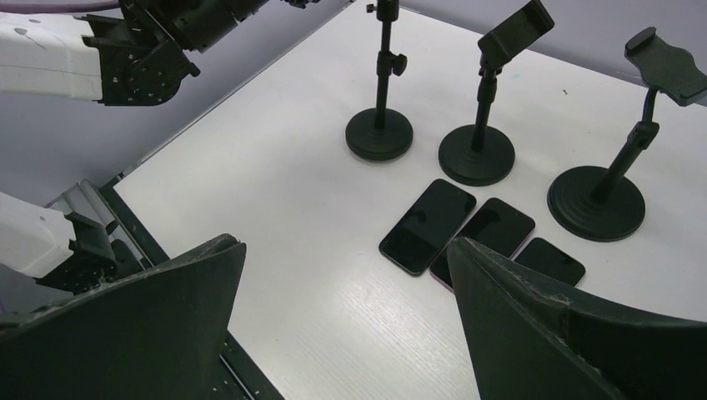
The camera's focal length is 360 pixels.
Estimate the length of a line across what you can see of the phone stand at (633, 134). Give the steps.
Physical size ≈ 22.7 cm
Edges: (579, 236), (679, 49)
Apparent size = √((679 − 579)² + (236 − 49)²) = 212 px
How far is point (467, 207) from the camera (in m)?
0.51
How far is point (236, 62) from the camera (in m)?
0.79
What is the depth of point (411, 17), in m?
0.79
